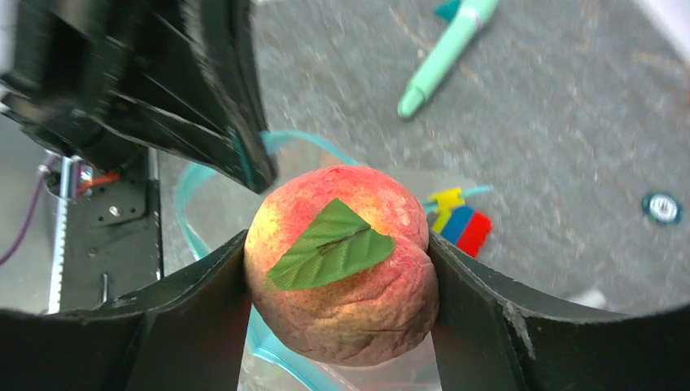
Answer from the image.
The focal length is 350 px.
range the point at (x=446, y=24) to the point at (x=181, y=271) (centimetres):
53.2
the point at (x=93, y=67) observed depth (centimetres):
12.5
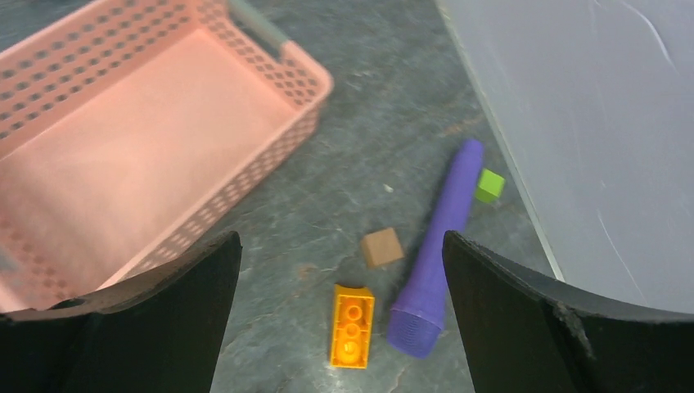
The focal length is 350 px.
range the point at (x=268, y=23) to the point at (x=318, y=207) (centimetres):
18.4
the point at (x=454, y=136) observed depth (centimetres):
41.8
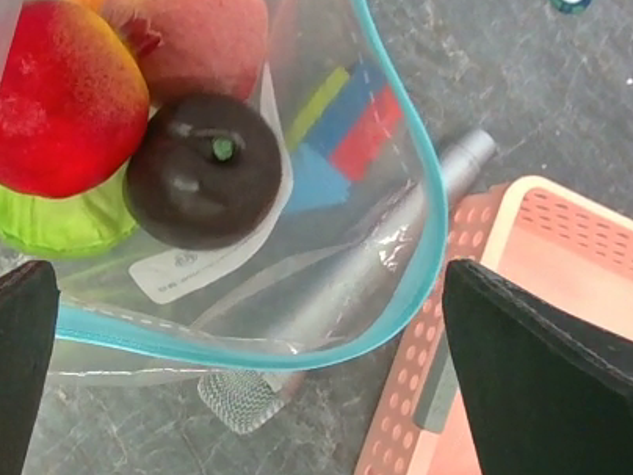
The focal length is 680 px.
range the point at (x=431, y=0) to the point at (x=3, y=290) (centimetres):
38.5
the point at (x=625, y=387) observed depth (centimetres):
8.4
